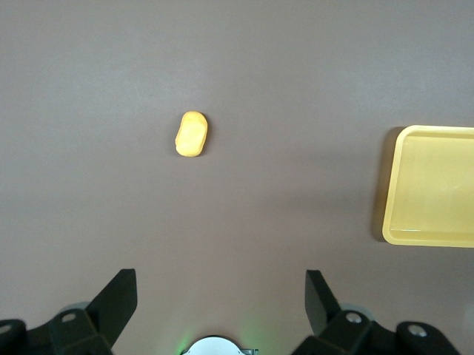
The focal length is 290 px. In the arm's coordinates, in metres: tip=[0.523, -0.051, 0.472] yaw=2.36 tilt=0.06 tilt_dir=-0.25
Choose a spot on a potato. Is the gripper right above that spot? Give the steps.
Potato: pixel (193, 134)
Going straight down, the gripper lands at: (245, 184)
Gap right in the picture ≈ -0.096 m
Gap up in the picture ≈ 0.106 m
Picture right, in the arm's axes = (cos(yaw), sin(yaw)) = (cos(2.36), sin(2.36)) = (-0.710, 0.704)
Picture up, in the arm's axes = (-sin(yaw), cos(yaw)) = (-0.704, -0.710)
Move = gap right * picture right + gap up * picture up = -0.096 * (-0.710, 0.704) + 0.106 * (-0.704, -0.710) = (-0.006, -0.143) m
Goal = tip + move = (0.523, -0.051) + (-0.006, -0.143) = (0.517, -0.194) m
Length of the move = sqrt((-0.006)^2 + (-0.143)^2) = 0.143 m
Lined up (within 0.02 m)? 0.143 >= 0.02, so no
